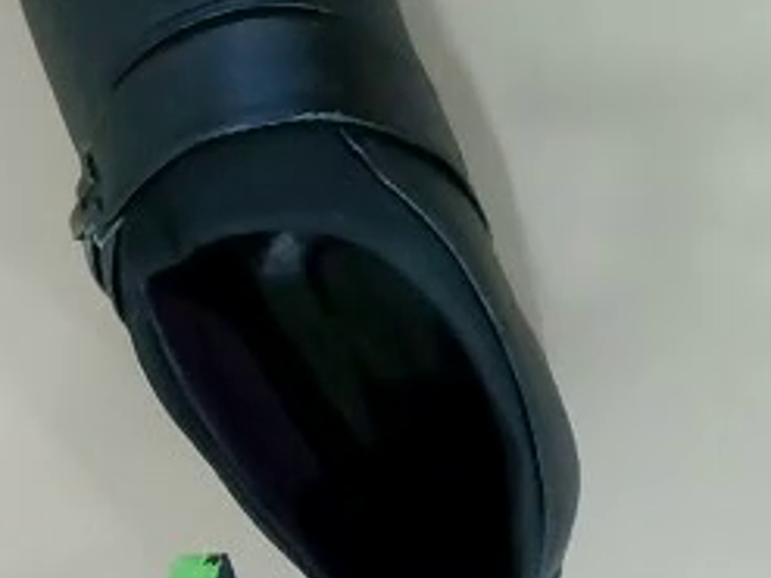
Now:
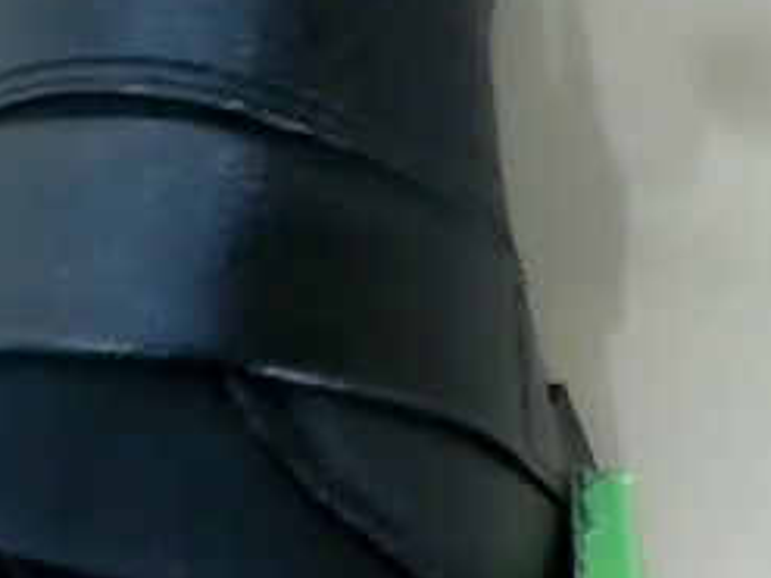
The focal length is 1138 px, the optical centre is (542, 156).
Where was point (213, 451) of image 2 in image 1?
[276, 183]
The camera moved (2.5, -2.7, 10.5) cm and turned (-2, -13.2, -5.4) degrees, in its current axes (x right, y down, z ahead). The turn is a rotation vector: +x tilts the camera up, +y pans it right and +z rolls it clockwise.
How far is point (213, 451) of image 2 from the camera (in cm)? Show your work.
In image 1: (276, 183)
Lens distortion: too large to triangulate
Depth ≈ 8.4 cm
